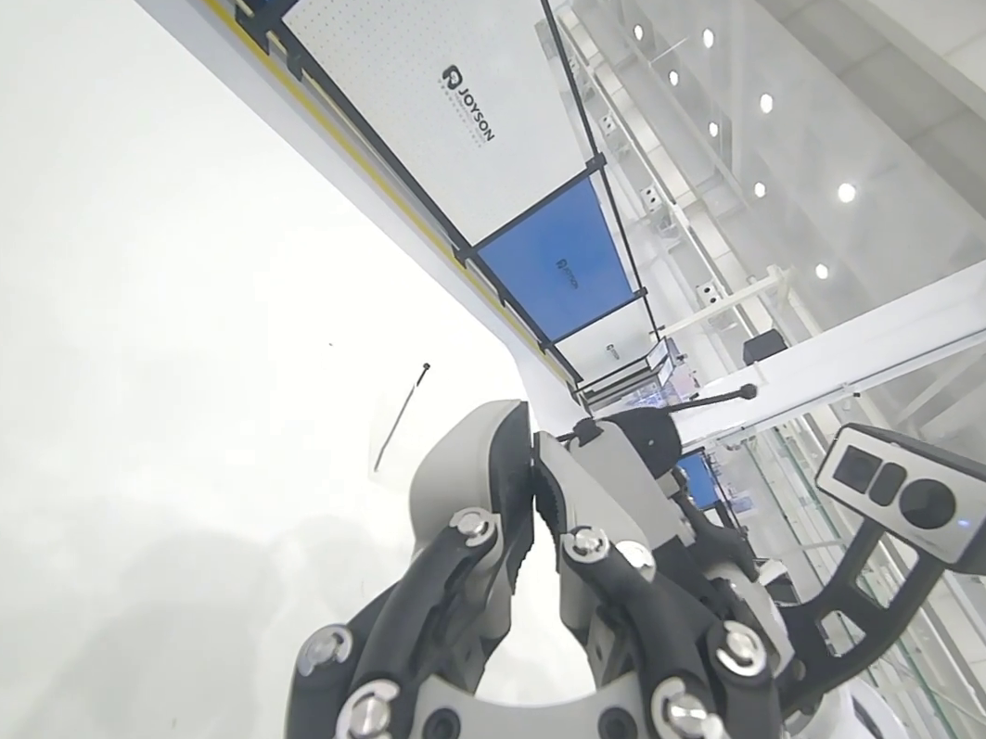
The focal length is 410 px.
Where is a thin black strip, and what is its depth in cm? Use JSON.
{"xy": [596, 161], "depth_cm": 188.5}
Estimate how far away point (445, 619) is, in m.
0.079
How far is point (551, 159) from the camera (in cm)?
181.3
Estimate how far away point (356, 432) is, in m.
0.286
